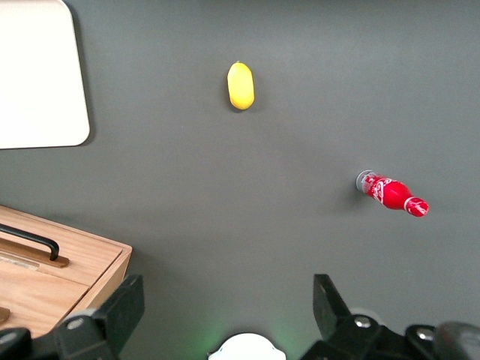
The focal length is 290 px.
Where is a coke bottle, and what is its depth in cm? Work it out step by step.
Pixel: (393, 194)
Edge pixels: (386, 206), (398, 181)
Size in the image = √((398 - 386)² + (206 - 181)²) = 28 px
Physical size ≈ 4.9 cm
Depth = focal length · physical size / size in the image = 290 · 4.9 / 28 = 50.8 cm
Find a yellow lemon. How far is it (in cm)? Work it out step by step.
Pixel: (241, 85)
Edge pixels: (238, 61), (242, 109)
Size in the image = √((242 - 238)² + (109 - 61)²) = 48 px
Physical size ≈ 8.7 cm
Depth = focal length · physical size / size in the image = 290 · 8.7 / 48 = 52.6 cm
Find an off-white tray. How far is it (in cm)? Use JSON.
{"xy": [37, 74], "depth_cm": 53.5}
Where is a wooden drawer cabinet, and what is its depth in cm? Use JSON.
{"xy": [52, 270], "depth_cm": 46.7}
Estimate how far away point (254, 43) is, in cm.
54.7
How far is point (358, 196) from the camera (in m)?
0.626
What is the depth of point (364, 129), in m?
0.595
